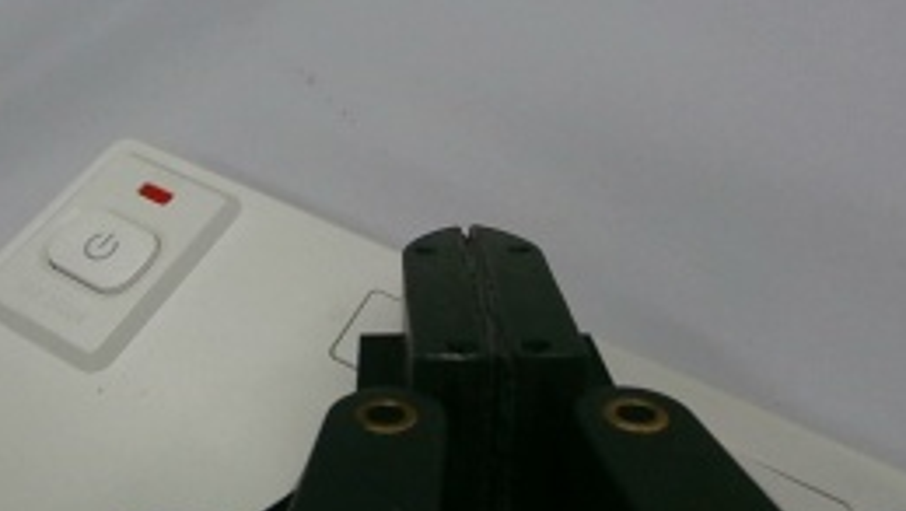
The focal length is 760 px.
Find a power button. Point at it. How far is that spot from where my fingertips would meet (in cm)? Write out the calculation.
Where the fingertips would meet: at (461, 288), depth ≈ 11.2 cm
Power button: at (99, 250), depth ≈ 12.6 cm
Ahead = object depth − fingertip depth = 12.6 − 11.2 = 1.4 cm
Right of the fingertips ≈ -5.9 cm
Down from the fingertips ≈ -0.6 cm
Distance = √(ahead² + right² + down²) = √(1.4² + (-5.9)² + (-0.6)²) = 6.1 cm
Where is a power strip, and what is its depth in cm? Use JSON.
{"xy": [110, 390], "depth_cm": 11.3}
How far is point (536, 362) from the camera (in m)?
0.076
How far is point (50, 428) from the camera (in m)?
0.110
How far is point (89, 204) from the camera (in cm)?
13.4
